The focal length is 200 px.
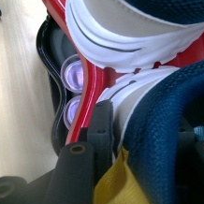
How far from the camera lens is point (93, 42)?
0.125m

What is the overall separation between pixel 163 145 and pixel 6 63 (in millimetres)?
436

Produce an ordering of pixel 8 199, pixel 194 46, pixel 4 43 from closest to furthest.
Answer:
pixel 8 199 → pixel 194 46 → pixel 4 43

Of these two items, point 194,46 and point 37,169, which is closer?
point 194,46

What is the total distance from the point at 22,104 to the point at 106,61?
344 millimetres

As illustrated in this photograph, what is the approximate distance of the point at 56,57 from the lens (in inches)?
14.38

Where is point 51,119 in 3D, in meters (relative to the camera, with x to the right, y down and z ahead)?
(-0.108, 0.038, 0.451)

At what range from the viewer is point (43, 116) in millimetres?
447

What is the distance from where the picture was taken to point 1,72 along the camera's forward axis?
431mm

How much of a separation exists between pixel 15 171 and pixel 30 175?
0.031 metres

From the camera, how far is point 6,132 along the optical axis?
42.7 cm

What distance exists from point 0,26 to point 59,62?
17.7 cm

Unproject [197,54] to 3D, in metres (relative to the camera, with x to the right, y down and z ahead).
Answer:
(0.066, -0.033, 0.137)

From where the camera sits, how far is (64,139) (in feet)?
1.164

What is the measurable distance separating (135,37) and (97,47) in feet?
0.080

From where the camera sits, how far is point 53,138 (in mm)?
352

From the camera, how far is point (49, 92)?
45.3 centimetres

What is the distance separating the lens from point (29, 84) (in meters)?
0.444

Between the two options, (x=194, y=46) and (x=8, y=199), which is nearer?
(x=8, y=199)

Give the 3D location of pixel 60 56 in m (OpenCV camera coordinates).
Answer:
(-0.074, -0.081, 0.369)

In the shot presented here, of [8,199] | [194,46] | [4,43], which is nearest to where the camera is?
[8,199]

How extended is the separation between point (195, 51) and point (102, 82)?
6.9cm
